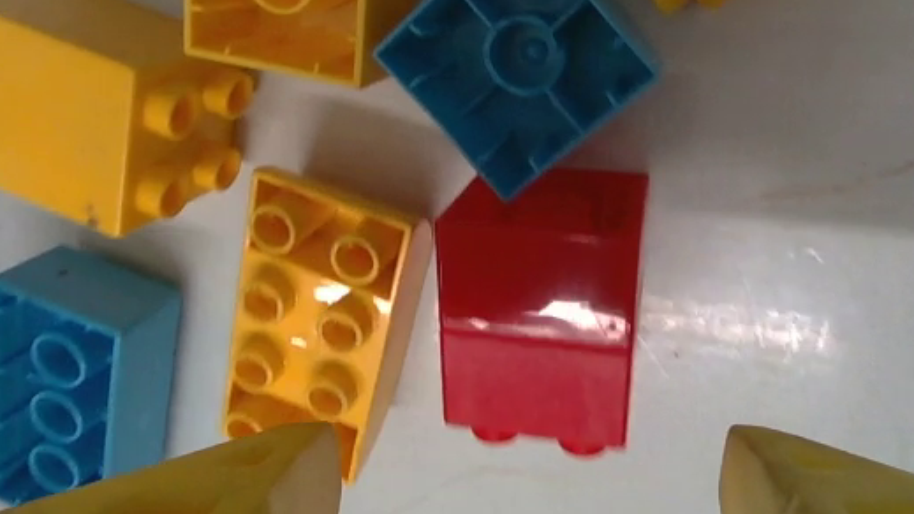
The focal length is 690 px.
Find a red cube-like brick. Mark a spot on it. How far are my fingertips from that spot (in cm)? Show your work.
Where the fingertips would meet: at (531, 458), depth: about 9.4 cm
Red cube-like brick: at (538, 271), depth: about 10.6 cm
Ahead = object depth - fingertip depth = 10.6 - 9.4 = 1.2 cm
Right of the fingertips: about 0.1 cm
Down from the fingertips: about -2.4 cm
Distance = sqrt(ahead^2 + right^2 + down^2) = sqrt(1.2^2 + 0.1^2 + (-2.4)^2) = 2.7 cm
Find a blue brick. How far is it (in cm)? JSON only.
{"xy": [518, 53], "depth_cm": 11.5}
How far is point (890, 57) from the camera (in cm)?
11.3
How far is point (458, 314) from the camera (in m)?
0.111
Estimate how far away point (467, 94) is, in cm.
11.4
